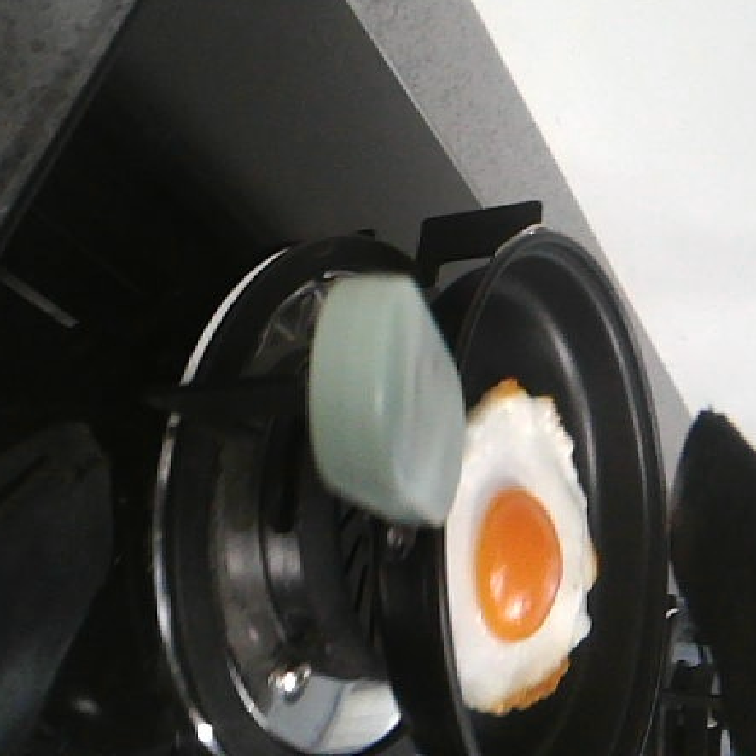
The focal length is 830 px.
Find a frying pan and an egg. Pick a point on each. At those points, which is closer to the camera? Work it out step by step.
Frying pan: pixel (540, 319), depth ≈ 29.3 cm
Egg: pixel (521, 550), depth ≈ 23.5 cm
Compare the depths: 23.5 < 29.3
Closer to the camera: egg
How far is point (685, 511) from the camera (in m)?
0.102
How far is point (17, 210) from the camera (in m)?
0.199
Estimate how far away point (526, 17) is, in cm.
43.8
